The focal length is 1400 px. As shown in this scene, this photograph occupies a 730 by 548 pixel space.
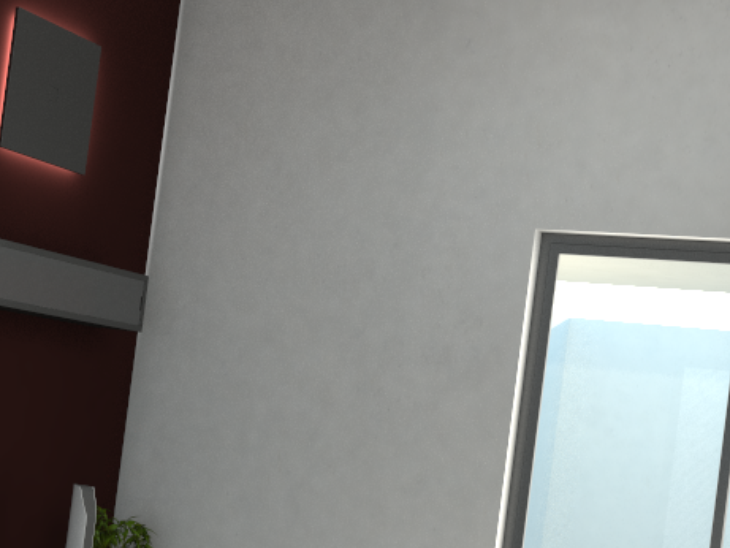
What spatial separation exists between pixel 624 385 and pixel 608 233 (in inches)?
28.7

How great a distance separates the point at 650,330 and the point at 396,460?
1.40 meters

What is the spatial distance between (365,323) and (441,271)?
19.1 inches

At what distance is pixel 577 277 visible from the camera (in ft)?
22.8

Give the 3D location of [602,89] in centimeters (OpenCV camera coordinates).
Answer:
(113, -88, 694)

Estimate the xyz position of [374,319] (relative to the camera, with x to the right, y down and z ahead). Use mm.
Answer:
(46, 234, 7269)

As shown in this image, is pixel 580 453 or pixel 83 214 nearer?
pixel 580 453

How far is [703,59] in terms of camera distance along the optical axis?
6757 millimetres

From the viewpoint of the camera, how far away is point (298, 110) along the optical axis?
25.1 feet

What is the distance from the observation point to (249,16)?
7.86 m

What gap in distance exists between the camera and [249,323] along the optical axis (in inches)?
298

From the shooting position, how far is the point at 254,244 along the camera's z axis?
7639 millimetres

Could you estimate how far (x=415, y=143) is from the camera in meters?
7.32

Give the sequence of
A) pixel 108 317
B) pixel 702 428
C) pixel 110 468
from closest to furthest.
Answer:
pixel 702 428
pixel 108 317
pixel 110 468

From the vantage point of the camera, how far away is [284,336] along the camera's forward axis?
748cm

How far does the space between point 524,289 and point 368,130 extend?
4.02 feet

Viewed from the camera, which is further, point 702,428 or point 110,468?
point 110,468

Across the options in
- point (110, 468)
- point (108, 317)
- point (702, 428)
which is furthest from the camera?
point (110, 468)

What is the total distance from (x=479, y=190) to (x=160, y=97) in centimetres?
199

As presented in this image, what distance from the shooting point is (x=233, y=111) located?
7813 millimetres

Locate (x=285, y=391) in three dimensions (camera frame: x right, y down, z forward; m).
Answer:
(-0.42, 0.63, 7.43)

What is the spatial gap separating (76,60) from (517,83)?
2.22m
